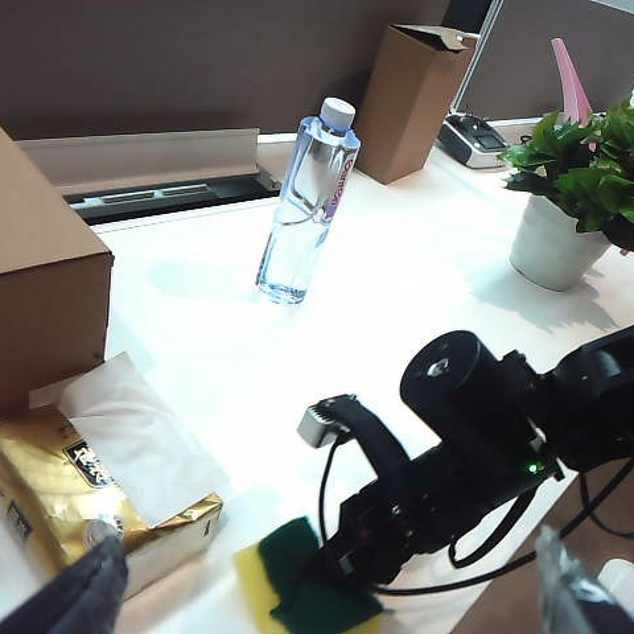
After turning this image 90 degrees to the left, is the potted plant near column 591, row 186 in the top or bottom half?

top

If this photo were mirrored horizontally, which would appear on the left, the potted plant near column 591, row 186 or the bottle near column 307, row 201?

the potted plant

